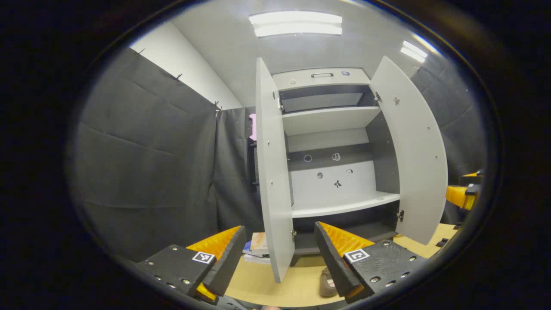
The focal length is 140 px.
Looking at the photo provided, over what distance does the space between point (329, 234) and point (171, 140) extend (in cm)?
105.8

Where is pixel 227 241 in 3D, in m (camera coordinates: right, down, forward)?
(-0.046, 0.089, 0.100)

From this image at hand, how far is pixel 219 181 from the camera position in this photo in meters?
1.119

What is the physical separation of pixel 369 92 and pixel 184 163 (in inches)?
51.59

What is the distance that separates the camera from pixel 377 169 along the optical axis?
62.7 centimetres

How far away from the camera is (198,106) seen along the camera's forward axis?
3.520 feet

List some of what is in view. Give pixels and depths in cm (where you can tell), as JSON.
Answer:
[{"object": "brown shoe", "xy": [327, 283]}, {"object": "grey shoe cabinet", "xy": [331, 142], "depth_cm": 77.9}]

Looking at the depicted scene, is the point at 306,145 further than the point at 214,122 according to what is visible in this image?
No

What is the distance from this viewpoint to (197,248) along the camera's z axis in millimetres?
76

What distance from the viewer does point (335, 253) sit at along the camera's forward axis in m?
0.075

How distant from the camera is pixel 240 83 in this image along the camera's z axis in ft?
7.848

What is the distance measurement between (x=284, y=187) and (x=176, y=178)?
0.777 metres

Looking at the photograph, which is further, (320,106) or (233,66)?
(233,66)

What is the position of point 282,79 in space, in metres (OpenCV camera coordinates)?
(0.029, -0.500, 0.658)

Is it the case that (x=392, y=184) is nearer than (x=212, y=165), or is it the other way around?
(x=392, y=184)

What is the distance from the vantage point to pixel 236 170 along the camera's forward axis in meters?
1.146

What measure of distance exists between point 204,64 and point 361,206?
9.038 feet

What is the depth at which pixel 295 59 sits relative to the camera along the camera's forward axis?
176.8 centimetres
